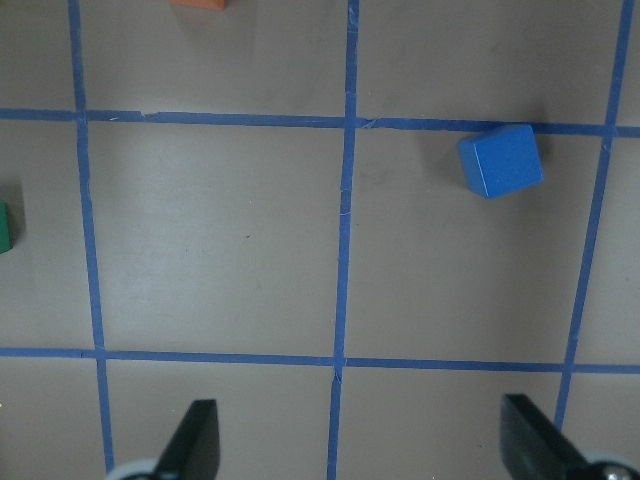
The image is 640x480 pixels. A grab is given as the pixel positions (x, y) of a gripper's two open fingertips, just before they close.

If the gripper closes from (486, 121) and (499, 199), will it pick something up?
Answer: Yes

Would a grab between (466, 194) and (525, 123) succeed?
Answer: Yes

